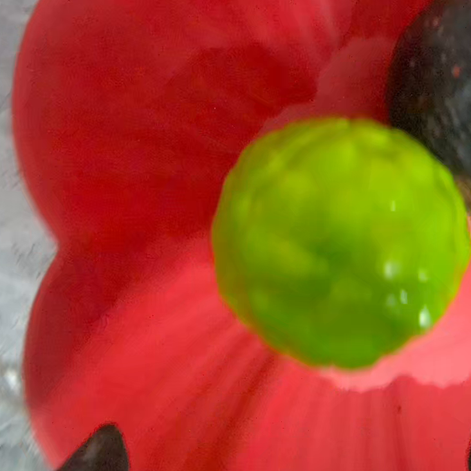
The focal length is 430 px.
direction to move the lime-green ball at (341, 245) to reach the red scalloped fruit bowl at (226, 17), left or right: left
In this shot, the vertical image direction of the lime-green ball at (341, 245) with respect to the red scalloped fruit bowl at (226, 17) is down.
